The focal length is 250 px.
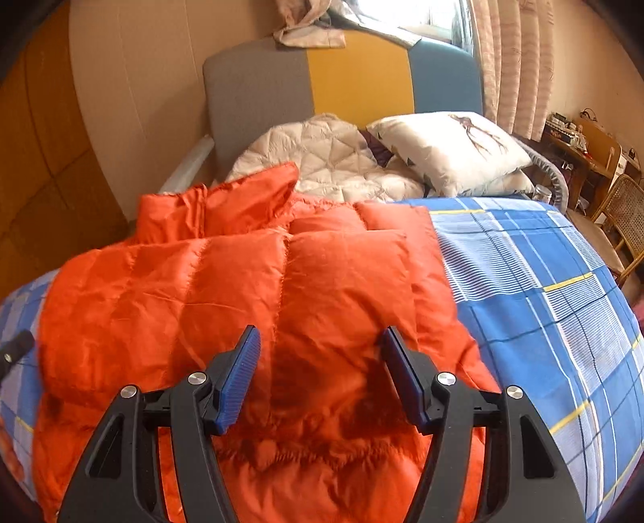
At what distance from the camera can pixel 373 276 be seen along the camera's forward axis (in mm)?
144

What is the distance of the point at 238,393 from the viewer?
0.08 m

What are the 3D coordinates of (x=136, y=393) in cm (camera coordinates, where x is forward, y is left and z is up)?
(5.9, 6.3, -4.2)

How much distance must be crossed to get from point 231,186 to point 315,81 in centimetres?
66.8

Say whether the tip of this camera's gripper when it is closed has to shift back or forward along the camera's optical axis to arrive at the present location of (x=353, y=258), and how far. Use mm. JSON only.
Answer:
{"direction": "forward", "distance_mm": 22}

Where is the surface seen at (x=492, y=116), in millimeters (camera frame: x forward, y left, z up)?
(805, -809, 723)

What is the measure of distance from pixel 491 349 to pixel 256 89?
3.026 ft

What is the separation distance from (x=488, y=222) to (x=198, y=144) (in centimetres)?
86.9

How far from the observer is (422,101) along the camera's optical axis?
73.5 cm

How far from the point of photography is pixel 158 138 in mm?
958

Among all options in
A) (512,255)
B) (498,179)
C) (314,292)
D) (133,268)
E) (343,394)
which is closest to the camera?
(343,394)

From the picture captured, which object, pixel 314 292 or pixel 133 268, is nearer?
pixel 314 292

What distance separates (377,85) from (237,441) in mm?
984

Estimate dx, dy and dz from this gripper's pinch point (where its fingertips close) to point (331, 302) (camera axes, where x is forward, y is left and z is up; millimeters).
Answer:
(6, -4, 18)

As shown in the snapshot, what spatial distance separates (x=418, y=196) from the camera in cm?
54.8

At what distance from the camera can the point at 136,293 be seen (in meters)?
0.15

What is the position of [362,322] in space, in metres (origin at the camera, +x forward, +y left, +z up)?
(0.129, -0.021, -0.028)

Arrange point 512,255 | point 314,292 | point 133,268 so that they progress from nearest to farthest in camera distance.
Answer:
1. point 314,292
2. point 133,268
3. point 512,255

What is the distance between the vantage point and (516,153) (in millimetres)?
567

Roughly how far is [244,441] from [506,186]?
0.93 m

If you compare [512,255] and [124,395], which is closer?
[124,395]

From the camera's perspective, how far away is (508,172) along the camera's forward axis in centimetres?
58.0

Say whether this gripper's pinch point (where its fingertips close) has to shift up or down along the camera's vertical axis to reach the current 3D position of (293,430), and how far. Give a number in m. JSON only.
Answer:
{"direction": "down", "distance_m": 0.054}

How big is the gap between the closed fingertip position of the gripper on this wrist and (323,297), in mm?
22

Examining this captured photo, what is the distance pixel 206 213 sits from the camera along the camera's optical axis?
268 mm

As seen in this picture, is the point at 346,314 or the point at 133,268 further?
the point at 133,268

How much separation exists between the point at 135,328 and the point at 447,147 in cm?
68.5
